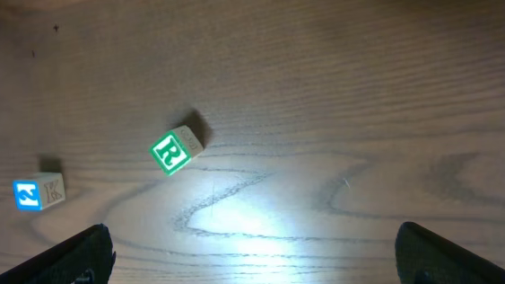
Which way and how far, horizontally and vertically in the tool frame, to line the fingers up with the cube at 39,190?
Left by 20.4 cm, then down by 9.0 cm.
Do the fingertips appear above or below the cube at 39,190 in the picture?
Below.
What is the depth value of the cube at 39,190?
Approximately 27.9 cm.
